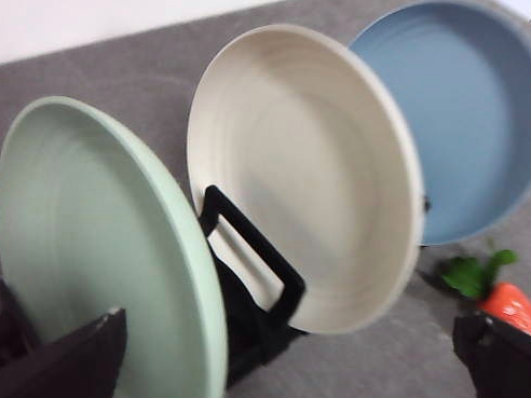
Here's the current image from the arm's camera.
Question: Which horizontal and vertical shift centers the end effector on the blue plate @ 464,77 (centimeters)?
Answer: right: 14.2 centimeters, then up: 4.3 centimeters

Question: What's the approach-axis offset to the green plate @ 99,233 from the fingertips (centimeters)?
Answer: ~14.2 centimeters

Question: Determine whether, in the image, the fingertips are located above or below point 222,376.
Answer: above

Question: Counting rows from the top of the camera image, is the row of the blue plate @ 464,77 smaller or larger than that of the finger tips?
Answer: smaller

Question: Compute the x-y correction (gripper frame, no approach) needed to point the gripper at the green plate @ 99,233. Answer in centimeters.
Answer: left: 10.9 centimeters, then down: 3.0 centimeters

